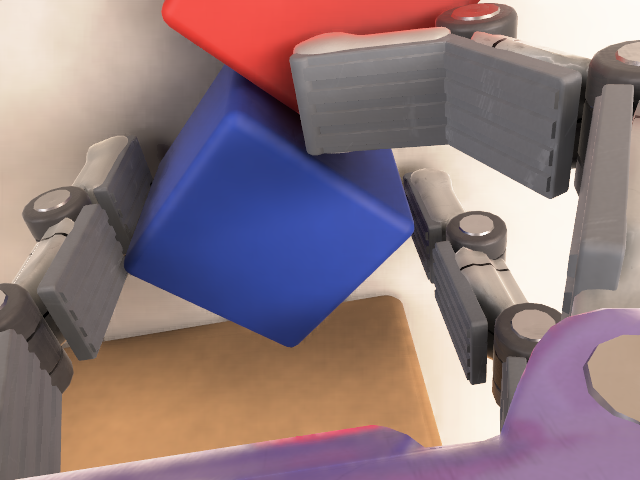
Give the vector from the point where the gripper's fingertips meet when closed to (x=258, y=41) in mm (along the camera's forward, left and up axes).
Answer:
(-35, 0, 22)

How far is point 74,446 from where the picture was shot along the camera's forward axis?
0.17 meters

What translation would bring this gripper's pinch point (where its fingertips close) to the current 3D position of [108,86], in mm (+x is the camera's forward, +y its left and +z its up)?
(8, 46, 25)

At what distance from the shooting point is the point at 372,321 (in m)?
0.19

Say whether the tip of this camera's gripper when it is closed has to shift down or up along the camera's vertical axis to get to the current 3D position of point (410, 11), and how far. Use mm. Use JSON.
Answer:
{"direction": "up", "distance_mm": 27}

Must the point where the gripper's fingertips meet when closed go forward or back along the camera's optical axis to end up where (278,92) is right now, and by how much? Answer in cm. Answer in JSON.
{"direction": "back", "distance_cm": 2.9}

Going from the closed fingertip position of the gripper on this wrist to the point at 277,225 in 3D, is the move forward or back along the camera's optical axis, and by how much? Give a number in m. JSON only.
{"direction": "back", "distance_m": 0.024}

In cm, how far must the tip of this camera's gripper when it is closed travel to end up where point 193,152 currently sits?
3.1

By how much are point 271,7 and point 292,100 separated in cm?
1.9

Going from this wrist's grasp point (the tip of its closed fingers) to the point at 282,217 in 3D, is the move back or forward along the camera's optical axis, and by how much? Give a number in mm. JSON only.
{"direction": "back", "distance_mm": 25}

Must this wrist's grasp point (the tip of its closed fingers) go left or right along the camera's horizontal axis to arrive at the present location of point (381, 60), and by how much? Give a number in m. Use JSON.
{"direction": "right", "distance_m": 0.023}

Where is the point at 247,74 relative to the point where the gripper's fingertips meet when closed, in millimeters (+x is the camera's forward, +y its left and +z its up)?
(-31, 2, 17)

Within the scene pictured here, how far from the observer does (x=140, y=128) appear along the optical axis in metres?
0.16

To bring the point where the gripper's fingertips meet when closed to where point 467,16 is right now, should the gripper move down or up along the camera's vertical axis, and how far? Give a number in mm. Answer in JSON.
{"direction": "up", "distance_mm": 23}

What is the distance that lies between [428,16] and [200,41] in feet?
0.15

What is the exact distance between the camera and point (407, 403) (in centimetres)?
16.3

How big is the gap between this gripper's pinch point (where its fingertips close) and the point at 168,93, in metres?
0.04

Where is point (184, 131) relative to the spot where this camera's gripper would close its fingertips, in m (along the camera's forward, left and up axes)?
(0.004, 0.024, 0.012)

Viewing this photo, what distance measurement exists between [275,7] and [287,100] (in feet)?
0.06

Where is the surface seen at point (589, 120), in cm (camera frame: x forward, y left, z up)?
(8.0, -3.9, 1.7)
